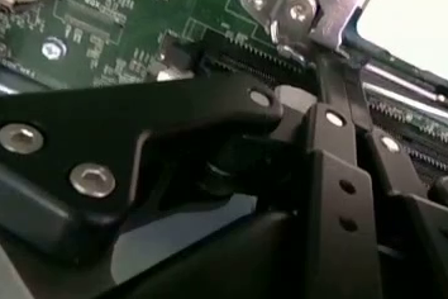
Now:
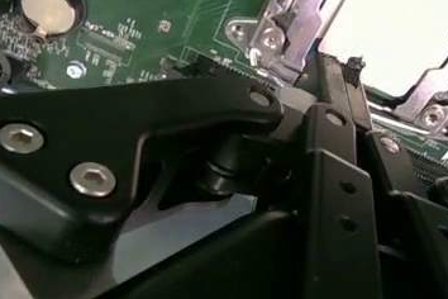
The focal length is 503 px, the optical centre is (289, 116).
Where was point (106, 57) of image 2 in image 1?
[91, 33]
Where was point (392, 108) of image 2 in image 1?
out of view
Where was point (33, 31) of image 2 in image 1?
out of view
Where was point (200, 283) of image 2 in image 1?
on the gripper
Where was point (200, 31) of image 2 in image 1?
out of view
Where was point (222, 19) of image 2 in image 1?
out of view
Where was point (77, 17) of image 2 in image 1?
out of view
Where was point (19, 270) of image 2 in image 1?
on the gripper
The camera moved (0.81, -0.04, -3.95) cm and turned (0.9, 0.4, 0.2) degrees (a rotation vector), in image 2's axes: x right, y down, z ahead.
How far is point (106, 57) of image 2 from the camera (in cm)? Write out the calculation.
Match in image 1: (91, 33)
Lens distortion: small
With the camera's turn undone = (91, 33) rotated by (-0.9, -0.4, -0.2) degrees = (87, 42)
Shift in x = 87 - 106 = -19 px
Pixels from centre = 87 - 289 = -202 px
Depth = (focal length * move right - pixels from centre * move ahead) / shift = (503 * 0.81 - (-202) * (-3.95)) / (-19) = (407.43 - 797.9) / (-19) = -390.47 / (-19) = 20.6 cm
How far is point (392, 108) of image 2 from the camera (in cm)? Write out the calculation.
Match in image 1: out of view, so can't triangulate
Depth ≈ 19.5 cm
